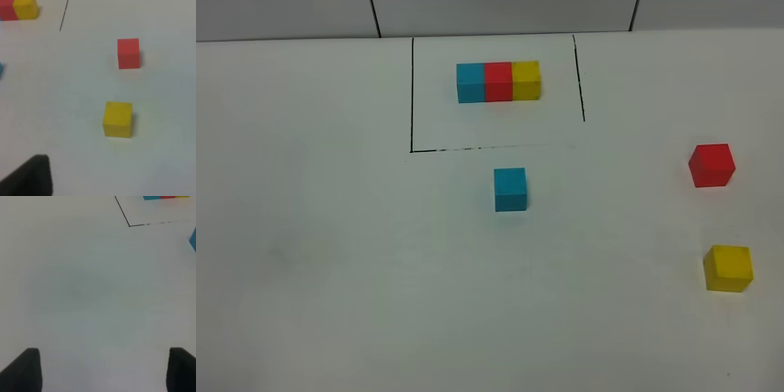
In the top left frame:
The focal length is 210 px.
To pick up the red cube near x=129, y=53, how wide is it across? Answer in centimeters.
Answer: Approximately 4.1 centimeters.
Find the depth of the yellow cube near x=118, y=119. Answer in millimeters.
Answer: Approximately 317 millimeters.
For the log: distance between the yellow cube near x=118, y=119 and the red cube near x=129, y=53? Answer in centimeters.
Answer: Approximately 13.4 centimeters.
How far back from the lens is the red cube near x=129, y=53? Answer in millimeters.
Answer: Approximately 386 millimeters.
